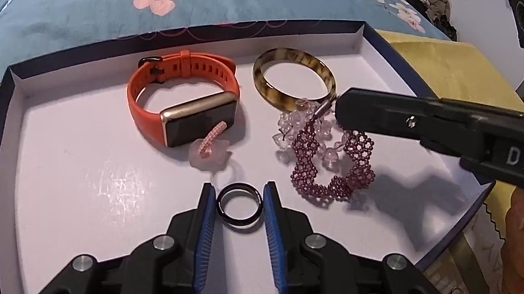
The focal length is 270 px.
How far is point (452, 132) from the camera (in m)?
0.074
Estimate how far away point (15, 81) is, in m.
0.134
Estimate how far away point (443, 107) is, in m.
0.085
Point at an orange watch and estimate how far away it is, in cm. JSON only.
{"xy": [185, 123], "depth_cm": 13.4}
